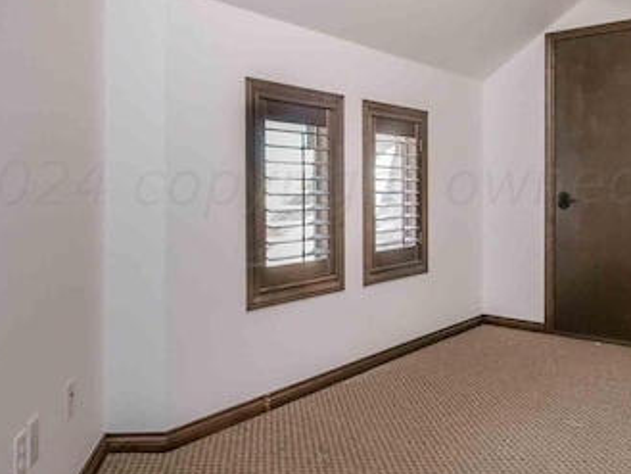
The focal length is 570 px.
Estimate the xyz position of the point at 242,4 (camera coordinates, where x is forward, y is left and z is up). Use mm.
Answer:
(2355, 294, 962)

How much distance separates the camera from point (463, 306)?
3.91 metres

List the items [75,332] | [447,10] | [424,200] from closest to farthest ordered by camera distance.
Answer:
1. [75,332]
2. [447,10]
3. [424,200]

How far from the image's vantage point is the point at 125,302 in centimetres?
230

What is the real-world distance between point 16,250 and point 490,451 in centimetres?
173

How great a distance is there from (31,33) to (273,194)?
1.21m

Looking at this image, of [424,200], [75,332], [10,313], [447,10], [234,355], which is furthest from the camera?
[424,200]

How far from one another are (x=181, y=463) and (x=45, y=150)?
120 cm

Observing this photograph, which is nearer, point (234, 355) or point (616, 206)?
point (234, 355)

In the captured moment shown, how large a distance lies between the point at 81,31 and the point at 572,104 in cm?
290

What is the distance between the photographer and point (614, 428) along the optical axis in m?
2.32

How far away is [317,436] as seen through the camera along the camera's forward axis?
2384 millimetres

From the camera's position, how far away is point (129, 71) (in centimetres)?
221

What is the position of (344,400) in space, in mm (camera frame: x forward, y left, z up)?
(2761, -149, -753)

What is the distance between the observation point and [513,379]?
2971 millimetres

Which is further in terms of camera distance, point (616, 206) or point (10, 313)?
point (616, 206)

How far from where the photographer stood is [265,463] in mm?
2183

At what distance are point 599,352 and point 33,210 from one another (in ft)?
10.1

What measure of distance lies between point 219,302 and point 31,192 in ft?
3.12

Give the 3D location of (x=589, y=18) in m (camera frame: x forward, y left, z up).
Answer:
(3.39, -1.76, 1.40)

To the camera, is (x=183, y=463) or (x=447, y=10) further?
(x=447, y=10)

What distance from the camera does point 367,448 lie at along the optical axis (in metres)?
2.27

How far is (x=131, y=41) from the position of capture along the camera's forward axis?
2.20 metres
